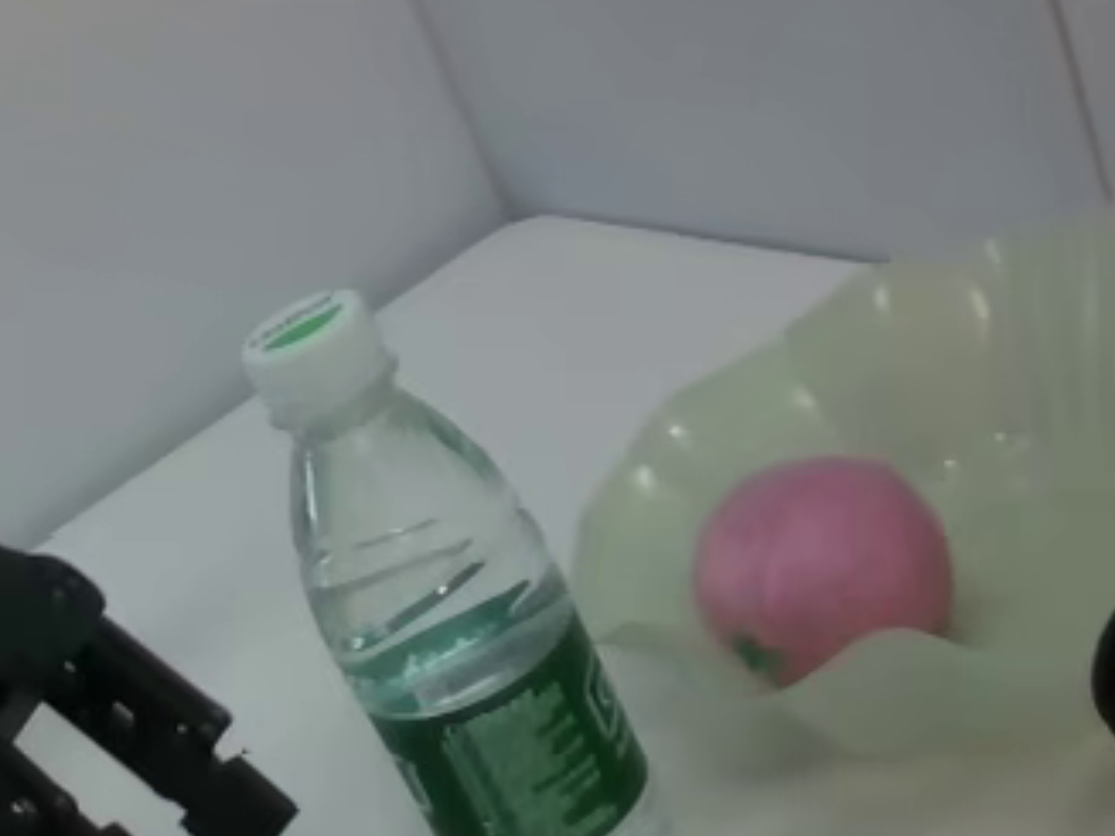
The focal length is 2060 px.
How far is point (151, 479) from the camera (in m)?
0.95
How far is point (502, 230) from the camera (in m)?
1.00
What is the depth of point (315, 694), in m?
0.72
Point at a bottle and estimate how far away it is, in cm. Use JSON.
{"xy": [465, 663], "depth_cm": 50.2}
